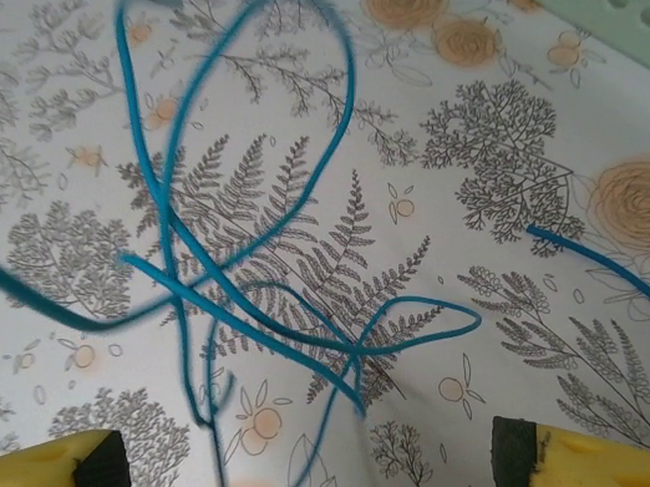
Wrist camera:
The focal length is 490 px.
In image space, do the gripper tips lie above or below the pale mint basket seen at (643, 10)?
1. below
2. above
1
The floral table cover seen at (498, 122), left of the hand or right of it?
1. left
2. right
2
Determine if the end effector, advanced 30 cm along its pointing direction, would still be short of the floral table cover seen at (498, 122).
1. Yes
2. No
2
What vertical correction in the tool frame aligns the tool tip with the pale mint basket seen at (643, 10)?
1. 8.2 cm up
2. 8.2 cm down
1
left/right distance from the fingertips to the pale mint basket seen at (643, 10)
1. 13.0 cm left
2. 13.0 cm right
2
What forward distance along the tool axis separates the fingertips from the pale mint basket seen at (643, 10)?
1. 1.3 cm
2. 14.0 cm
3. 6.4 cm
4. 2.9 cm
2
